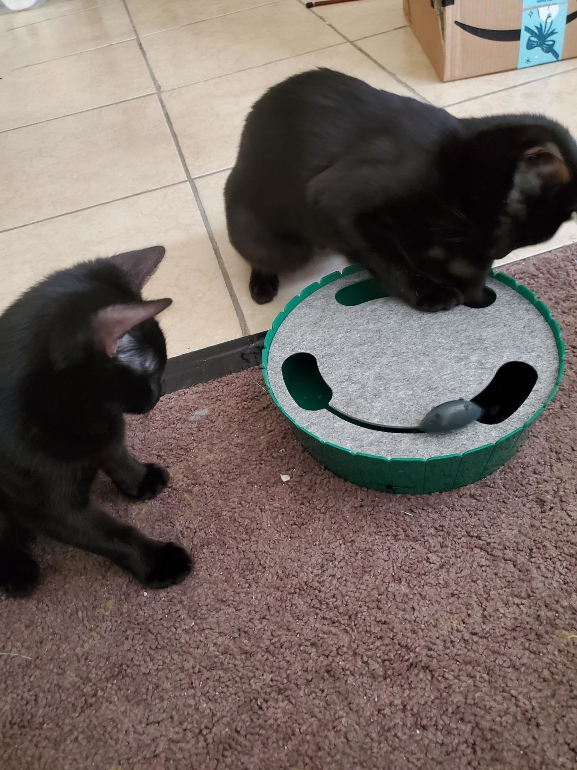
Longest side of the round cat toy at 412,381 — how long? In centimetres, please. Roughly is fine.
Around 27 centimeters, longest side.
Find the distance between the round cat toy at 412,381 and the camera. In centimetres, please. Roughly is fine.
That's 70 centimeters.
